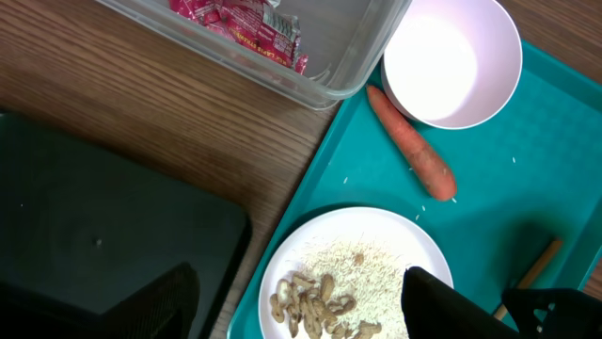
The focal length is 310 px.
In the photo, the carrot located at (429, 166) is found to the right of the gripper.
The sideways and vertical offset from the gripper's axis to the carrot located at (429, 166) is 12 cm right and 5 cm down.
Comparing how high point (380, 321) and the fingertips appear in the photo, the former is lower.
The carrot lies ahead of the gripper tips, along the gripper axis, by 18 cm.
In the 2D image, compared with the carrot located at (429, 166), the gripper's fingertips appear lower.
